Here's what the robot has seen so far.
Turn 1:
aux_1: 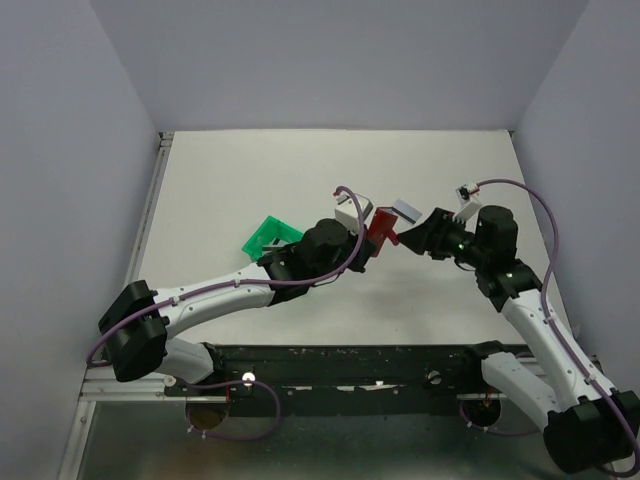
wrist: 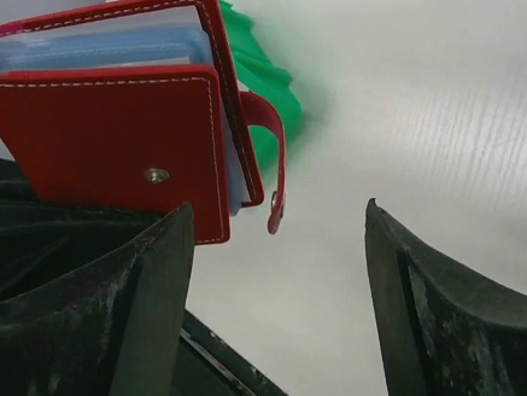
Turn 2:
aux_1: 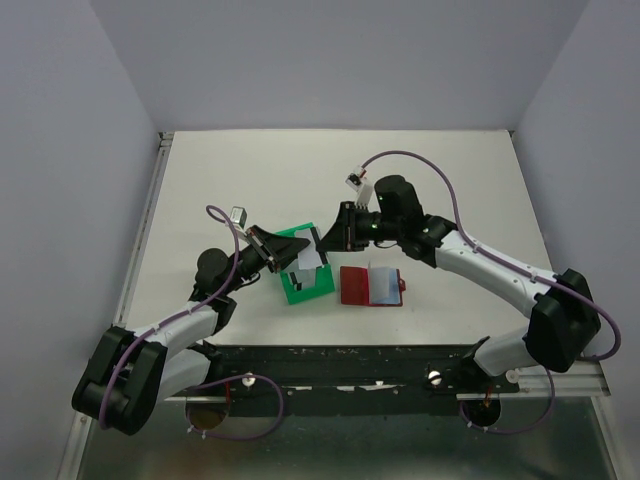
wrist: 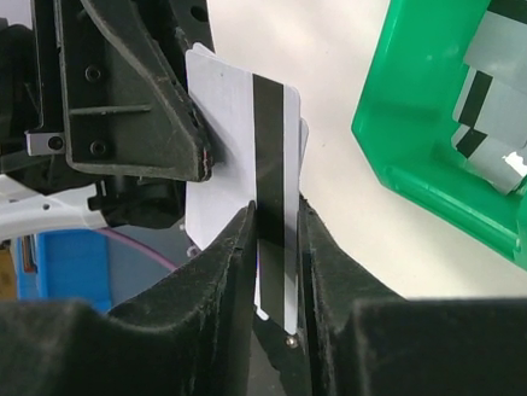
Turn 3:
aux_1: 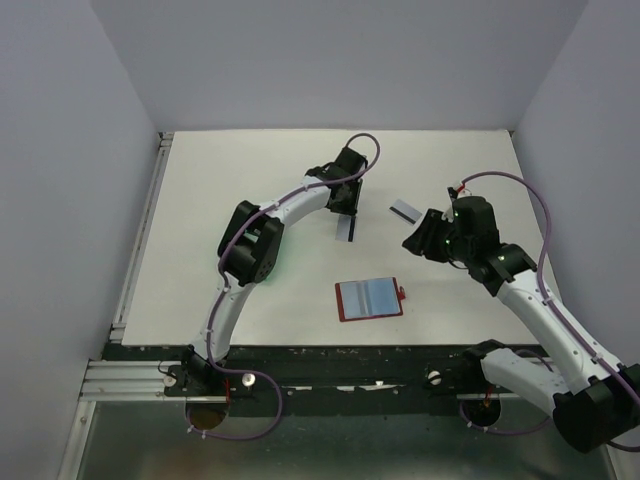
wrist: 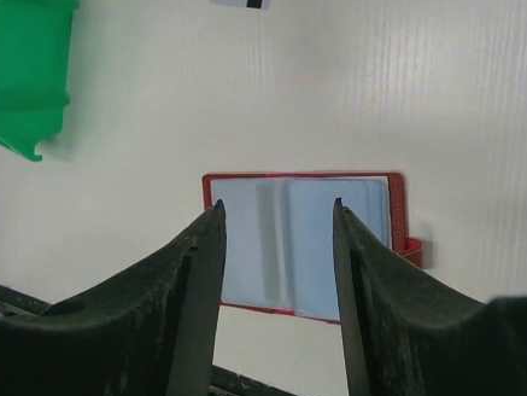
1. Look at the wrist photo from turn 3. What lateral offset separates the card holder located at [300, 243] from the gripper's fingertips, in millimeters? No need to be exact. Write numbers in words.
nine millimetres to the right
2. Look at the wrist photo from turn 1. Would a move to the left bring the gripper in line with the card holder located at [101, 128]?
yes
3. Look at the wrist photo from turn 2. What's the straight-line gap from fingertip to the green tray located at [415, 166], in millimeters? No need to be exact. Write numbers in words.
one hundred eighty-three millimetres
